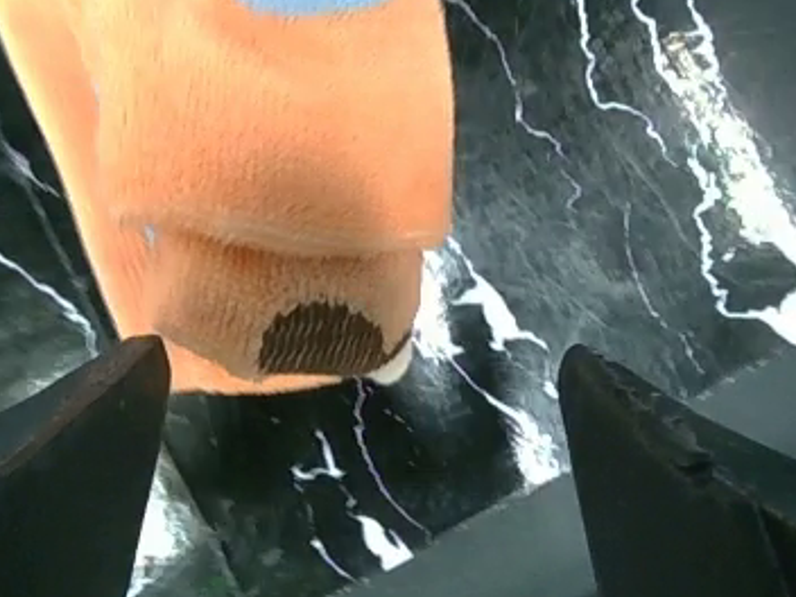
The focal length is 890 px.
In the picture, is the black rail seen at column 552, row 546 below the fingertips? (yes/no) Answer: Yes
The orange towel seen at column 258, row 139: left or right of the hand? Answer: Left
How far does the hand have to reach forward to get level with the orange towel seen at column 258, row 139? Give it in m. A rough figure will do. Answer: Approx. 0.02 metres
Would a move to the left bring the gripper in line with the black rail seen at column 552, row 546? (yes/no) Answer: No
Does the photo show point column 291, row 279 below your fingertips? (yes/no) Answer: No
